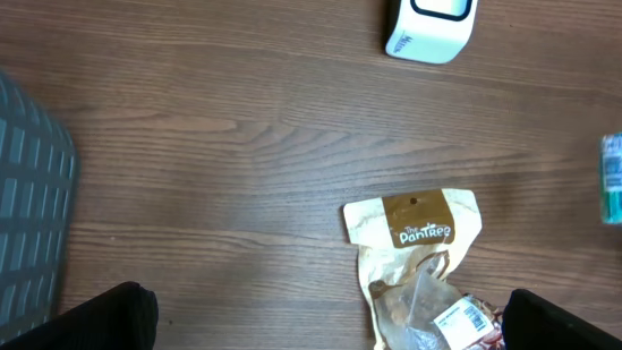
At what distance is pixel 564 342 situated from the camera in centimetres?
7.1

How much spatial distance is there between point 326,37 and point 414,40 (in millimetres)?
105

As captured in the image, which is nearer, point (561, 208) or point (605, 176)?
point (605, 176)

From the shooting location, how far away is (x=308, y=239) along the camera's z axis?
414 millimetres

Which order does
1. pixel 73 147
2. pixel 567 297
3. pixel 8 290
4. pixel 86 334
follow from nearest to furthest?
pixel 86 334, pixel 8 290, pixel 73 147, pixel 567 297

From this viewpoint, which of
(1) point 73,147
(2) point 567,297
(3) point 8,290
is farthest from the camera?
(2) point 567,297

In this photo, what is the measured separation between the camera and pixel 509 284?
1.446 feet

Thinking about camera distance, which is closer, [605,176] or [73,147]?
[605,176]

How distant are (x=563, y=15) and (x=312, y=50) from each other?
37.5 cm

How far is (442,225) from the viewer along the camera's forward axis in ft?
1.27

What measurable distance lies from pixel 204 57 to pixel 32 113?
193 millimetres

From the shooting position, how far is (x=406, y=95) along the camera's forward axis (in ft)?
1.50

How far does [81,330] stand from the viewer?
7.2 cm

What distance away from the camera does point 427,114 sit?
457 millimetres

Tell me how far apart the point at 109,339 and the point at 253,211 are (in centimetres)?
33.0

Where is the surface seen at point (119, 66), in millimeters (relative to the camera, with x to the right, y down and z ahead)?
(-211, -120, 413)

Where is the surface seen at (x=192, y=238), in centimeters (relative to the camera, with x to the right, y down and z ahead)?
(-12.7, 6.8, 39.8)

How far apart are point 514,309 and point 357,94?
0.38m

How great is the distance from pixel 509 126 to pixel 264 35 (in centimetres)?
33.4

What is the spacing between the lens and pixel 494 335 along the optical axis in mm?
360

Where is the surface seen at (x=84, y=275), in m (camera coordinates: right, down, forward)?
(-0.229, 0.102, 0.379)

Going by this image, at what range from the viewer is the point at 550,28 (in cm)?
50.3
